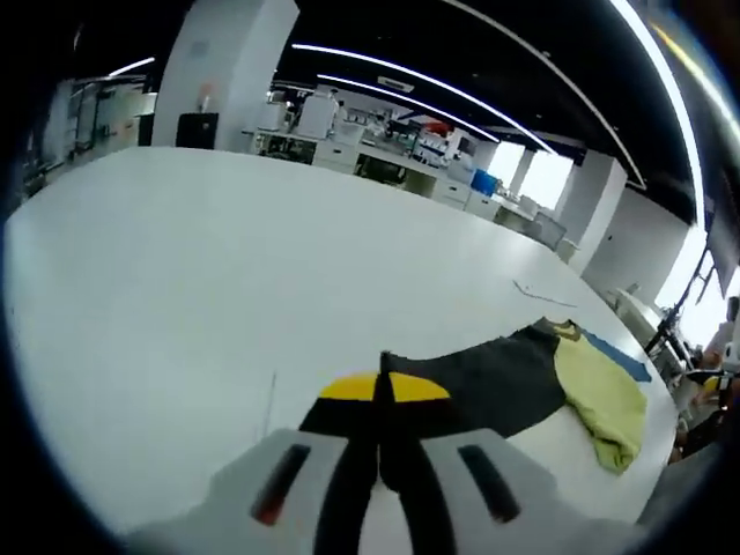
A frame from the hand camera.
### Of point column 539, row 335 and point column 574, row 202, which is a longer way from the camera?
My answer is point column 574, row 202.

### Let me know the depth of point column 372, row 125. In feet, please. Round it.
17 feet.

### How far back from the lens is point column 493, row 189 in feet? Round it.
Looks like 8 feet.

